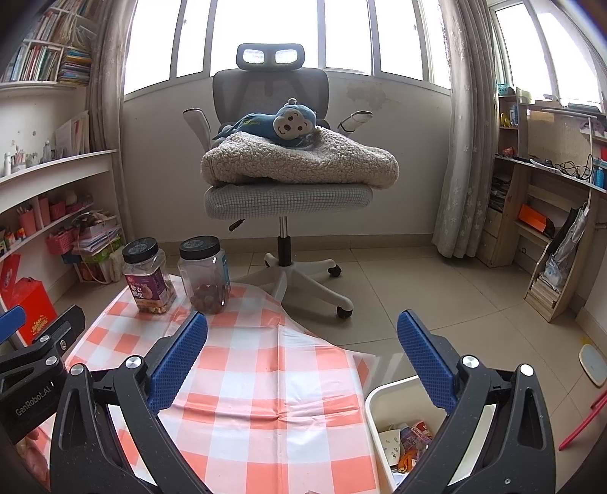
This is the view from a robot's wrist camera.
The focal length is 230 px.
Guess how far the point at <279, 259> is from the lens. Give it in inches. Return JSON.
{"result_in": 35.8}

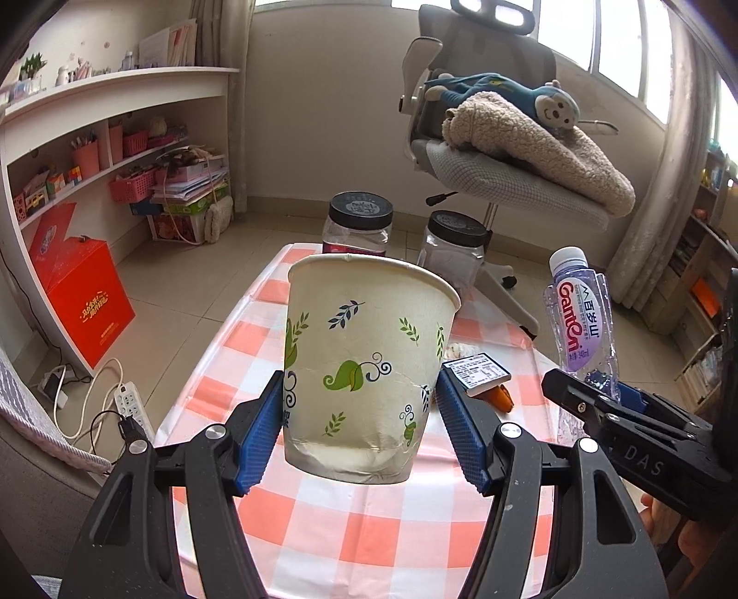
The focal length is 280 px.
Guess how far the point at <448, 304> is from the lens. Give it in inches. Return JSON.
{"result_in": 4.4}

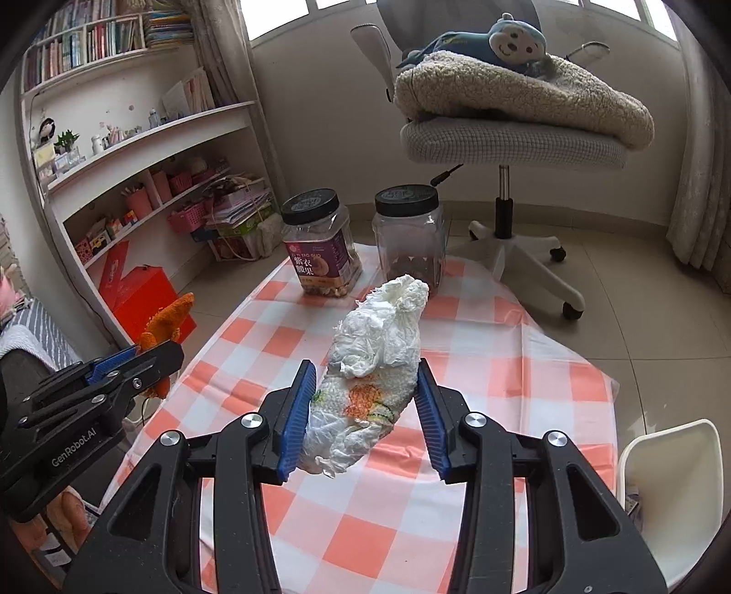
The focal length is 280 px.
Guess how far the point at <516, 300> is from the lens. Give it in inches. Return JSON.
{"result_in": 15.7}

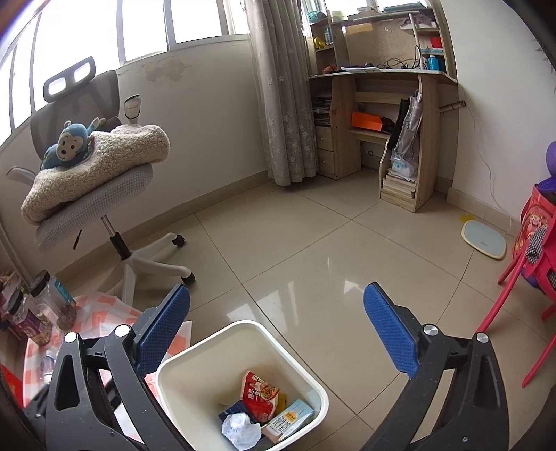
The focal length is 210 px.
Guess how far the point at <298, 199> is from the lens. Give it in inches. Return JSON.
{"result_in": 49.4}

